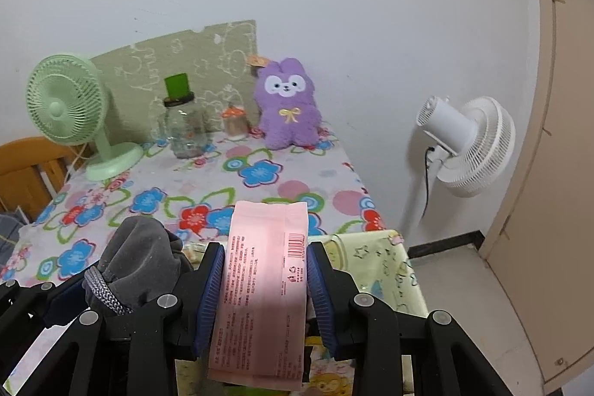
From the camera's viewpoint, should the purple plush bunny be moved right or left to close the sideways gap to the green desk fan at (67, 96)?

Left.

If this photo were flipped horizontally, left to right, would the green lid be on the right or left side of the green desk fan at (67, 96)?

Left.

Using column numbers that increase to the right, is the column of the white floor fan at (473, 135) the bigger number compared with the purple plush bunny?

Yes.

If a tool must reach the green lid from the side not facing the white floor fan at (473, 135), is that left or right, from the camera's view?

Left.

